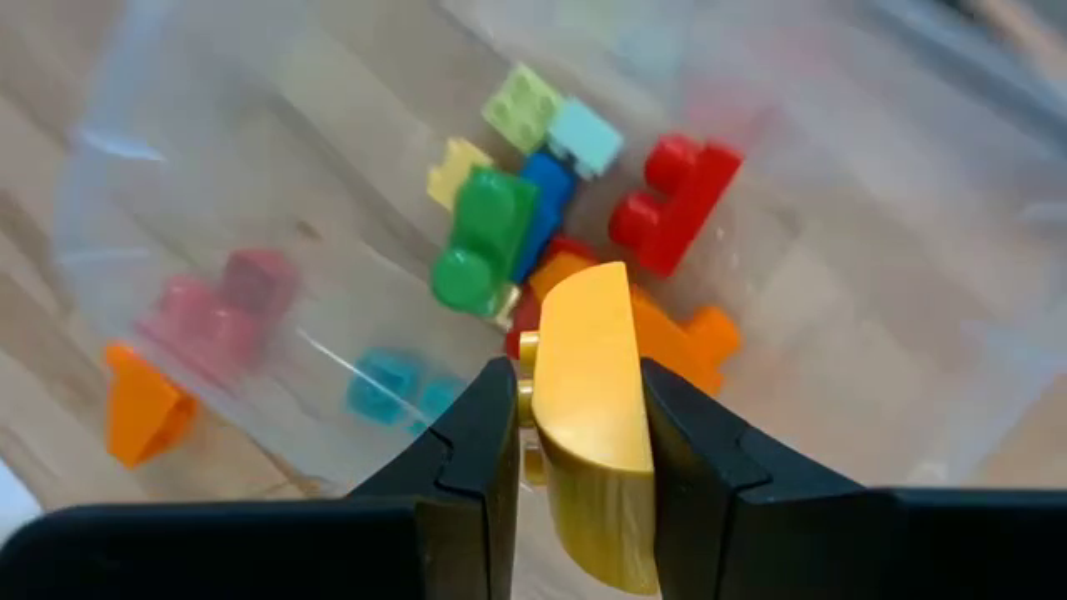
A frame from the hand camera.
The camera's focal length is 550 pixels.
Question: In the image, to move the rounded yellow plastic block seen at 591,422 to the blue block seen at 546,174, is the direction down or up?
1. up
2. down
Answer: 1. up

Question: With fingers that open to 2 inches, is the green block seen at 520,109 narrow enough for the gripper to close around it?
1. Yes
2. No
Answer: 1. Yes

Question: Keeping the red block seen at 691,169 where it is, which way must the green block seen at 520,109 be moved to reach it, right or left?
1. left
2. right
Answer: 2. right

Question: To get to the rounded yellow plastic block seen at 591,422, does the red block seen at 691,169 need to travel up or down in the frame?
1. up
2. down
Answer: 2. down

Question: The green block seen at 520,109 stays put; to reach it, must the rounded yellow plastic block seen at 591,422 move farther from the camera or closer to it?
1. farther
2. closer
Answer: 1. farther

